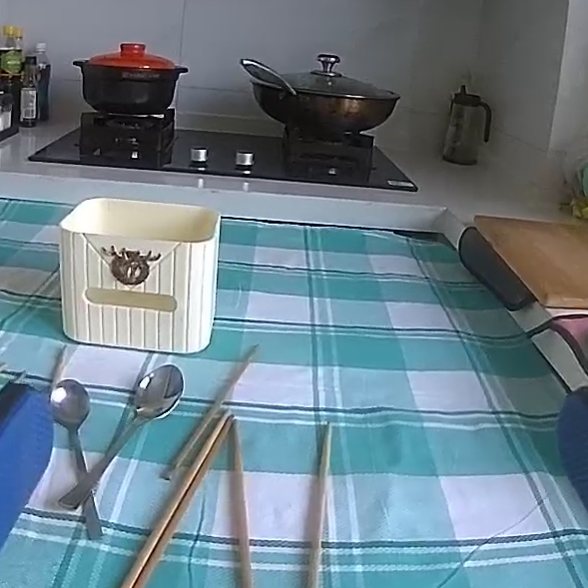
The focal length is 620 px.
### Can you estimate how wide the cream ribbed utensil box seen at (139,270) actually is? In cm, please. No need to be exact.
16

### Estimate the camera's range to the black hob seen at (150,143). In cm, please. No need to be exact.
125

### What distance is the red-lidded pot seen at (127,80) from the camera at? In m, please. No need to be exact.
1.21

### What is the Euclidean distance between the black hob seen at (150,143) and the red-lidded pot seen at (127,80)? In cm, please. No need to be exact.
14

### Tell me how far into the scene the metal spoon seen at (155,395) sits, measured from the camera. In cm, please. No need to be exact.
52

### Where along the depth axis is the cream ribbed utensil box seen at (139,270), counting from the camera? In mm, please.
591

